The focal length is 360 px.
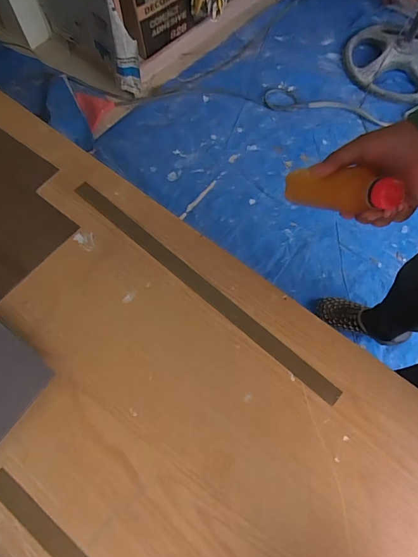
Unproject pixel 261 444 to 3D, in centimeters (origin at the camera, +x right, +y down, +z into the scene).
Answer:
(7.4, 23.7, 50.0)

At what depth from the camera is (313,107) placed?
1575 mm

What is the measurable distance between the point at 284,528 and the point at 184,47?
1.825 meters

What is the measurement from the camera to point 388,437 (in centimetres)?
50.2

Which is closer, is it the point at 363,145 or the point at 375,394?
the point at 363,145

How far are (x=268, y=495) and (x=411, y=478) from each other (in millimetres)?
198

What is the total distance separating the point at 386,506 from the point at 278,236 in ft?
3.229

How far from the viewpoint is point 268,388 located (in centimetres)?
53.0

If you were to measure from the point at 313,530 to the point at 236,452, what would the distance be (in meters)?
0.135

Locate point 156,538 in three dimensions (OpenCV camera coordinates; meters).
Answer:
(-0.067, 0.337, 0.449)

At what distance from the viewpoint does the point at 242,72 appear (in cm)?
165.1

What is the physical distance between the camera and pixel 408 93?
1.563 metres

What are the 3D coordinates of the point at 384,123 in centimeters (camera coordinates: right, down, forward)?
(73.2, -64.5, 152.5)

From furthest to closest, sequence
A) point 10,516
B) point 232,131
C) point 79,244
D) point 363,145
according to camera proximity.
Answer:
point 232,131
point 79,244
point 10,516
point 363,145

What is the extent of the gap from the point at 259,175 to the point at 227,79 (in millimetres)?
545

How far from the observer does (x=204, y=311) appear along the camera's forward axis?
58.2cm

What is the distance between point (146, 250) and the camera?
63.0 centimetres

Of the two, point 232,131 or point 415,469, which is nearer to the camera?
point 415,469

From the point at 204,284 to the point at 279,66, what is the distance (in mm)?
1451

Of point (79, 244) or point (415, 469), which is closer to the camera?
point (415, 469)

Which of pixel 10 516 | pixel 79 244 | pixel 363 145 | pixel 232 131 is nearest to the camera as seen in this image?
pixel 363 145

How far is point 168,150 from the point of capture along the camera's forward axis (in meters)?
1.481

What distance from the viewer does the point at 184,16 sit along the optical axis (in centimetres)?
155.5
